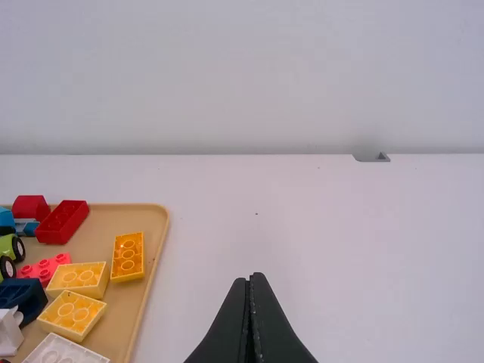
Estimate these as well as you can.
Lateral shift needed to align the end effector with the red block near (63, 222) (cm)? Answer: Compared with the fingertips, the red block near (63, 222) sits off to the side by 23 centimetres left.
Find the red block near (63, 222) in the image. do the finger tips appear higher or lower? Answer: In the image, the finger tips appear lower than the red block near (63, 222).
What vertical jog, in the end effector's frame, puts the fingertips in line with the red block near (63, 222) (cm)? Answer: For the arm to point straight at the red block near (63, 222), its up/down shift in the gripper frame is 13 centimetres down.
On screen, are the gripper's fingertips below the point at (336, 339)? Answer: No.
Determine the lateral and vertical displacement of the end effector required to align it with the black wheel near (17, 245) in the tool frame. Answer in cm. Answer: To line the gripper up with the black wheel near (17, 245) in its own frame, it should move 26 centimetres left and 14 centimetres down.
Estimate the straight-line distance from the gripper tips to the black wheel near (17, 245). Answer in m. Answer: From the end effector fingertips to the black wheel near (17, 245) it is 0.36 metres.
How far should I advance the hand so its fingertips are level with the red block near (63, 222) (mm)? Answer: Along where the gripper points, the separation between its tips and the red block near (63, 222) is 235 millimetres.
